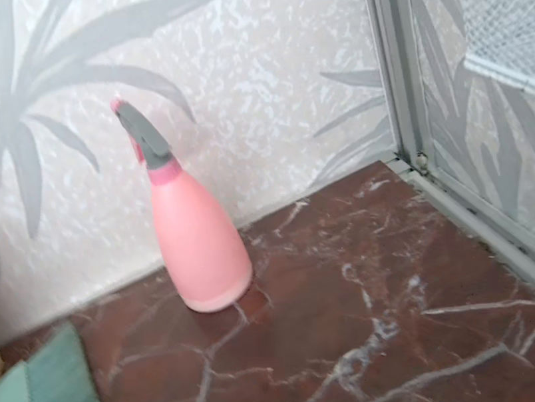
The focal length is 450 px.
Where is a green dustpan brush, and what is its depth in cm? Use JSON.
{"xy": [42, 401], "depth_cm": 44.6}
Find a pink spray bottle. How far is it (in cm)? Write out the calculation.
Location: (202, 249)
Endpoints: (152, 125), (225, 306)
Size in pixels = √((225 − 152)² + (306 − 125)²) = 195 px
True size ≈ 18.5 cm
Distance = focal length × true size ÷ size in pixels = 450 × 18.5 ÷ 195 = 42.7 cm
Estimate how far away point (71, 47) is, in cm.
47.4
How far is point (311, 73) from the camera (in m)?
0.533
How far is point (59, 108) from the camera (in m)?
0.498
